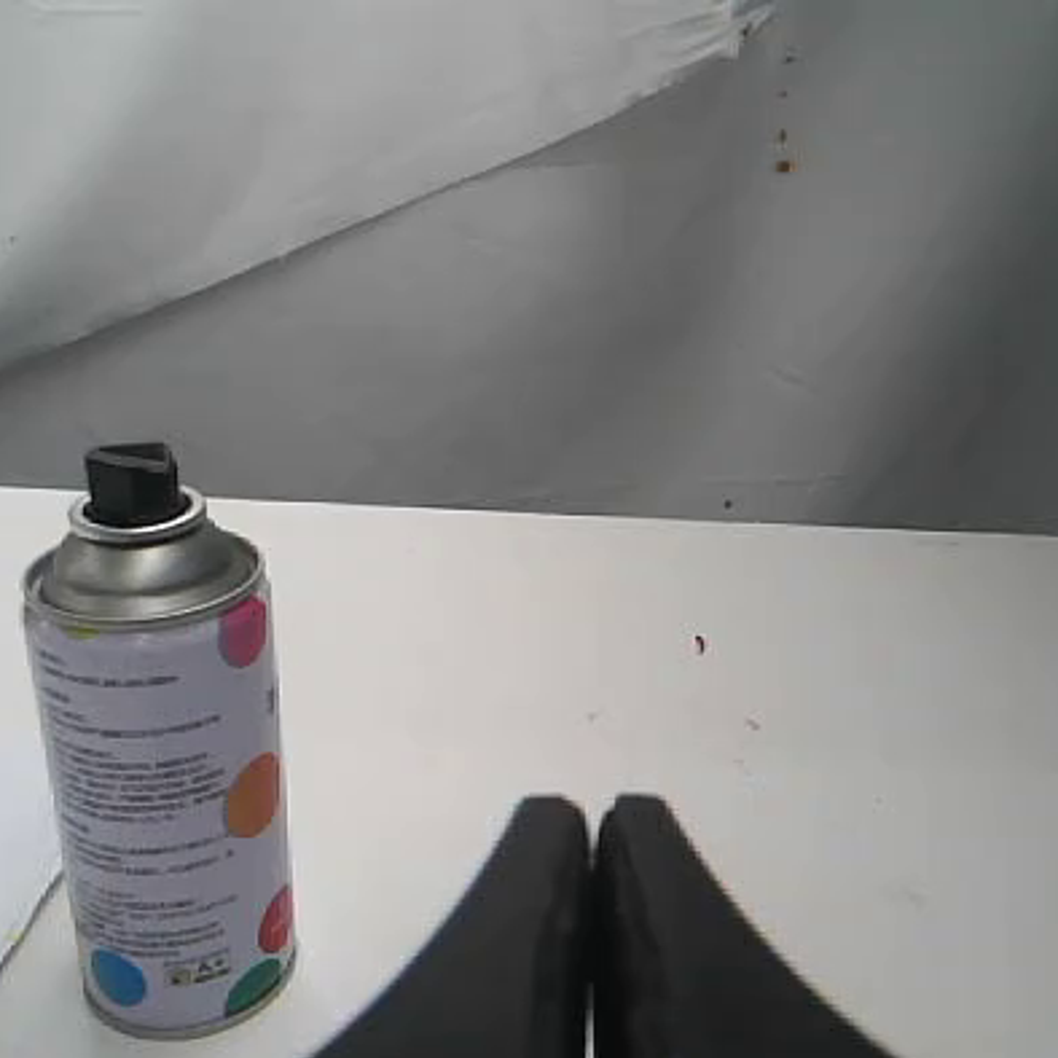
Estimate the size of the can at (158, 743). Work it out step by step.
Physical span ≈ 16.5 cm
Opposite edges: (131, 443), (185, 1037)
Span in pixels = √((185 − 131)² + (1037 − 443)²) = 596 px
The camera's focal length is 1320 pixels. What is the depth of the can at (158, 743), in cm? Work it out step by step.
Depth = focal length × physical span ÷ span in pixels = 1320 × 16.5 ÷ 596 = 36.5 cm
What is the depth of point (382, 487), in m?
1.010
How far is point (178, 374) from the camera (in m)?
0.964
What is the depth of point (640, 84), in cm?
87.9
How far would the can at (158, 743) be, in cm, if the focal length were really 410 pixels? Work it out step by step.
Depth = focal length × physical span ÷ span in pixels = 410 × 16.5 ÷ 596 = 11.4 cm
